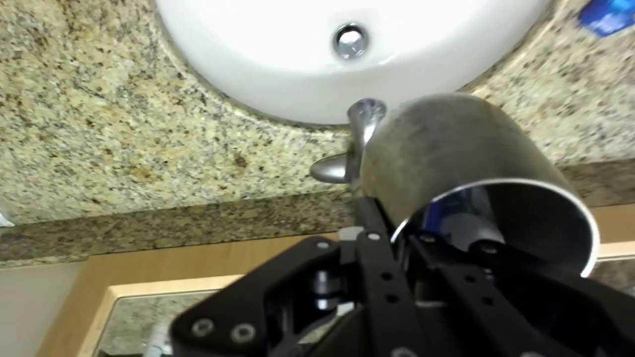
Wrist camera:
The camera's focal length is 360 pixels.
Q1. Is it the case that pixel (74, 68) is closer to the camera than the holder at (461, 149)?
A1. nope

Q2. Pixel (81, 57): less than 75 centimeters from camera?
A2. yep

Q3. Compute the depth of pixel (305, 162) in camera coordinates. Roughly is fine.
A3. 53 centimeters

Q4. Find the distance between pixel (237, 282) and the camera. Roughly is fine.
A4. 10 centimeters

